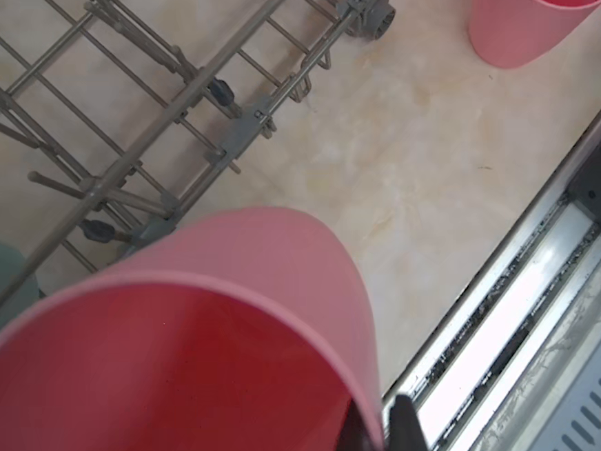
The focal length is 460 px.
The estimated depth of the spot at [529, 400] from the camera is 31 centimetres.
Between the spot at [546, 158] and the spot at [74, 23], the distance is 37 centimetres.
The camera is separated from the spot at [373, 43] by 34 centimetres.
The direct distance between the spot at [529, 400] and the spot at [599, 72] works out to 24 centimetres.
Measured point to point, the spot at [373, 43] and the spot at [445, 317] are 20 centimetres apart.
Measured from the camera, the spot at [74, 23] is 36 centimetres away.
